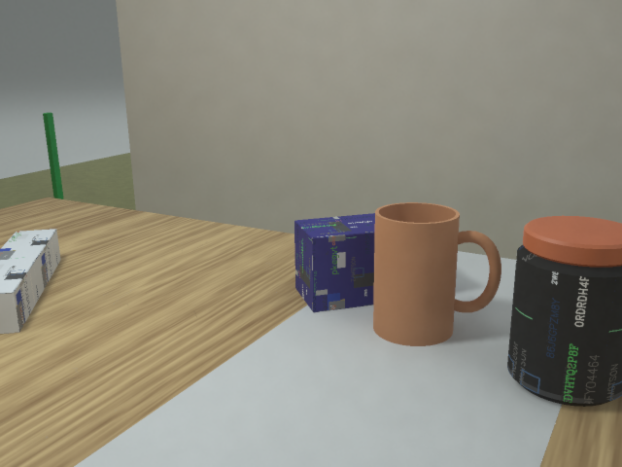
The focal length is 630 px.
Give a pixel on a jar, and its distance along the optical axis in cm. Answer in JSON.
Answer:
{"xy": [569, 310], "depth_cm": 41.4}

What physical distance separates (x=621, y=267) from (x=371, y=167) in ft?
2.02

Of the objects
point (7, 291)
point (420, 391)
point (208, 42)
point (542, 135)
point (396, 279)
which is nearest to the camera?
point (420, 391)

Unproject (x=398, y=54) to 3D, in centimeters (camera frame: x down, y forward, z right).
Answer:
(-26.5, 93.2, 13.1)

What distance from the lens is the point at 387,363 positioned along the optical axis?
0.50m

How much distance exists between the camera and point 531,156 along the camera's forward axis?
34.55 inches

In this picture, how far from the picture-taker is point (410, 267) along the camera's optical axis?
50.7 cm

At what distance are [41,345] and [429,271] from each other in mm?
334

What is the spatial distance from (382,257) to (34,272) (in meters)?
0.35

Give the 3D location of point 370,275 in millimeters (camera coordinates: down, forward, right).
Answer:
(40, 600, 57)

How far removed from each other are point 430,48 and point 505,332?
0.50m

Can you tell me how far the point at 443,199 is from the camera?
956mm

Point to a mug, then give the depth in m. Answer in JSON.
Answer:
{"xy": [423, 272], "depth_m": 0.507}

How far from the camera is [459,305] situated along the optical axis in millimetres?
538

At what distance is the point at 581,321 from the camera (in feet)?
1.35

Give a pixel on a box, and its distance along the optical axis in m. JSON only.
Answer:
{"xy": [25, 274], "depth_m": 0.595}

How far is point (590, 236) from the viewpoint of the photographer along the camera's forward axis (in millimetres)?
419

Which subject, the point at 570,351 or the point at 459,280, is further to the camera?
the point at 459,280

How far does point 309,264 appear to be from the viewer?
1.937ft

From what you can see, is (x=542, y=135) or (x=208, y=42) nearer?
(x=542, y=135)
